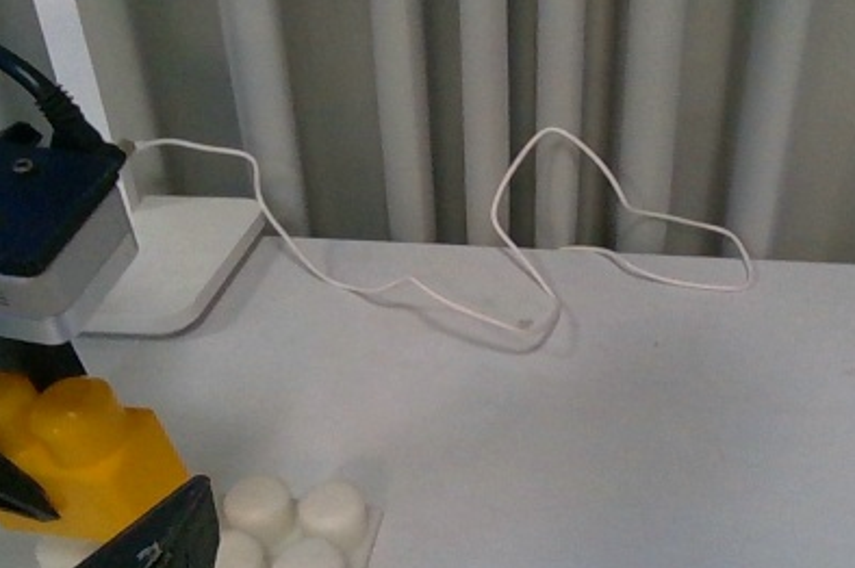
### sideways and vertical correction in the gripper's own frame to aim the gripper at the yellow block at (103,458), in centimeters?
Go 13 cm left and 11 cm down.

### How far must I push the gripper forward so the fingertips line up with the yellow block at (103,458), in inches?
Around 5 in to go.

